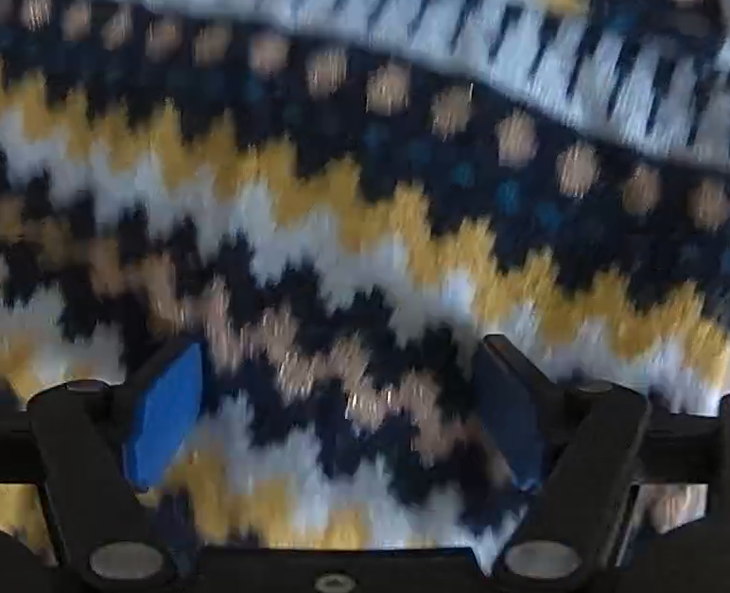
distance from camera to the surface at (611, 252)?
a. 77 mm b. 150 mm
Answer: b
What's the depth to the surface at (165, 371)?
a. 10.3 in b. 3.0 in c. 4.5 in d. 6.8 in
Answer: c
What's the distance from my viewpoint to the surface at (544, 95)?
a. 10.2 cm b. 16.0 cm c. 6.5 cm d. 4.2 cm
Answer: b
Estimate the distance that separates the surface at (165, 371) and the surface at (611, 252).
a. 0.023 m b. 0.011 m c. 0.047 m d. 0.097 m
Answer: d
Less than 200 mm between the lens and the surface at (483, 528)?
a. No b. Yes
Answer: b
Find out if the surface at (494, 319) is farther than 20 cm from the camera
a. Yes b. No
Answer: b
